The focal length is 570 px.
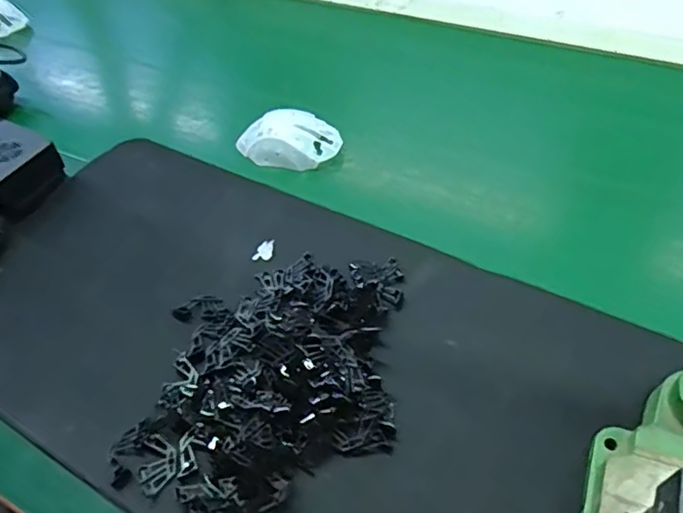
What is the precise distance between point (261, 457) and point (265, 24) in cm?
111.8

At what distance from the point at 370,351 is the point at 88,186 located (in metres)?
0.35

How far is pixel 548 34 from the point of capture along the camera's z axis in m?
0.72

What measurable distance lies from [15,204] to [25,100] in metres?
0.24

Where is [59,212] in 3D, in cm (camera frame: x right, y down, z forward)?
(-28.6, -4.5, 57.5)

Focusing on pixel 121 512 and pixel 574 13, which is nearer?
pixel 121 512

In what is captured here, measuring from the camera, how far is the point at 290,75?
4.555 feet

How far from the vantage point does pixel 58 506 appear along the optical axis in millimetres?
409

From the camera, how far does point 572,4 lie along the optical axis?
76.8cm

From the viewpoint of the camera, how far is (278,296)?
476mm

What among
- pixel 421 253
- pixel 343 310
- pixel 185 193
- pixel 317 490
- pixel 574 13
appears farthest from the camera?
pixel 574 13

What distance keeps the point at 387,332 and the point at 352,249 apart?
8.8 centimetres

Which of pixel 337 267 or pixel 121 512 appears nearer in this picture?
pixel 121 512

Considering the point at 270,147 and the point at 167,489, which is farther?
the point at 270,147

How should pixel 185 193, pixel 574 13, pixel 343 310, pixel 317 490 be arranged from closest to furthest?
pixel 317 490 < pixel 343 310 < pixel 185 193 < pixel 574 13

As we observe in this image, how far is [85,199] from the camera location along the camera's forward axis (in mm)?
575

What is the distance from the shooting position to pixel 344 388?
0.41m

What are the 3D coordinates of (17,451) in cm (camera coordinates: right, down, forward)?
(-25.2, 15.2, 44.0)

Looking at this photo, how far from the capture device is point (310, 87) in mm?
1091

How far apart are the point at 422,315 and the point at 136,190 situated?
315mm

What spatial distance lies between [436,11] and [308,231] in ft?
1.45

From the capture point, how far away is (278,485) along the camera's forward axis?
0.37 meters

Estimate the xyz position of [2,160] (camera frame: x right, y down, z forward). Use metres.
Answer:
(-0.338, -0.096, 0.565)
